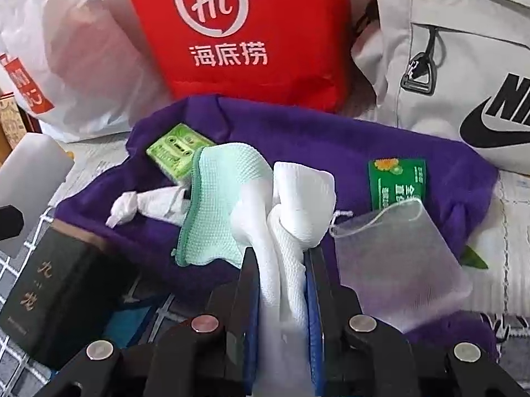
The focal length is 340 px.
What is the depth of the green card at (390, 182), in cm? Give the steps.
Actual size ≈ 5.2 cm
Edges: (369, 185), (426, 179)
Size in the image = √((426 − 369)² + (185 − 179)²) = 57 px
Distance from the camera = focal length × actual size ÷ size in the image = 340 × 5.2 ÷ 57 = 31.0 cm
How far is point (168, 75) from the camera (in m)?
0.413
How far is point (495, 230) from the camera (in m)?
0.252
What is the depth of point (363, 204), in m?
0.294
